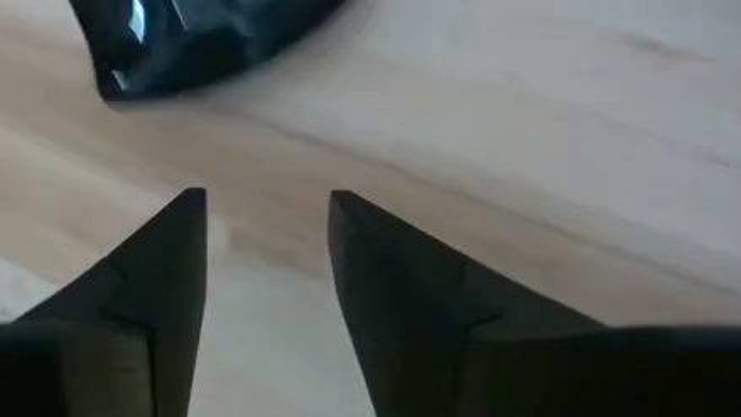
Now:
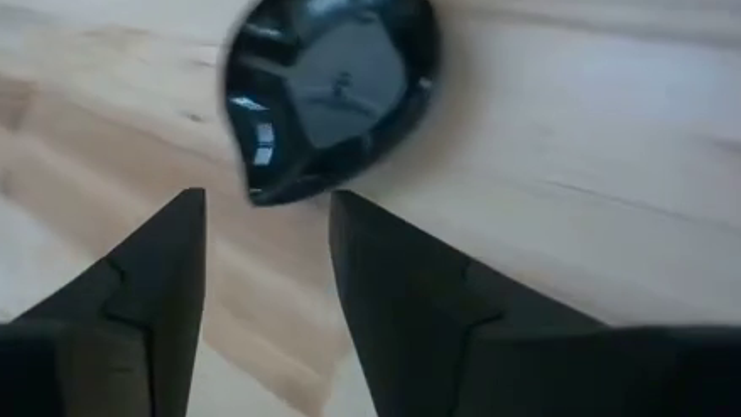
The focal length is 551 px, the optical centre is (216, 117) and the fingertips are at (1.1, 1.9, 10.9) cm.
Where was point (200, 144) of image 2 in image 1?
[2, 12]
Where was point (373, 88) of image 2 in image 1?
out of view
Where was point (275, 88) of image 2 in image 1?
out of view
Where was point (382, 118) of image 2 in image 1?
out of view
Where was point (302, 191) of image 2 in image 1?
[176, 87]
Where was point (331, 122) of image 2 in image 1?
out of view
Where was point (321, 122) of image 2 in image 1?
out of view
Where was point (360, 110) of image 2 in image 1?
out of view
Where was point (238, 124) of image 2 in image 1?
out of view
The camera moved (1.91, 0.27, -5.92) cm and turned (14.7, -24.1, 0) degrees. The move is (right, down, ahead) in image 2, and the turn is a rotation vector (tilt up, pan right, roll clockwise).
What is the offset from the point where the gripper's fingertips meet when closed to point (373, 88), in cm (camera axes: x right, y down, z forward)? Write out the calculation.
Match in image 1: out of view, so can't triangulate
Estimated depth ≈ 18.4 cm
Right of the camera = (x - centre x) · depth / focal length = (373 - 216) · 18.4 / 551 = 5.2 cm
Down from the camera = (y - centre y) · depth / focal length = (88 - 117) · 18.4 / 551 = -1.0 cm
From the fingertips = (right, down, depth) - fingertips = (5.2, -1.0, 18.4) - (1.1, 1.9, 10.9) = (4.1, -2.9, 7.5) cm
Between the fingers? no
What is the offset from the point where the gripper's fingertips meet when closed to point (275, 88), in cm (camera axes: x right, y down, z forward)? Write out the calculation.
Match in image 1: out of view, so can't triangulate
Estimated depth ≈ 21.3 cm
Right of the camera = (x - centre x) · depth / focal length = (275 - 216) · 21.3 / 551 = 2.3 cm
Down from the camera = (y - centre y) · depth / focal length = (88 - 117) · 21.3 / 551 = -1.1 cm
From the fingertips = (right, down, depth) - fingertips = (2.3, -1.1, 21.3) - (1.1, 1.9, 10.9) = (1.2, -3.0, 10.4) cm
Between the fingers? no
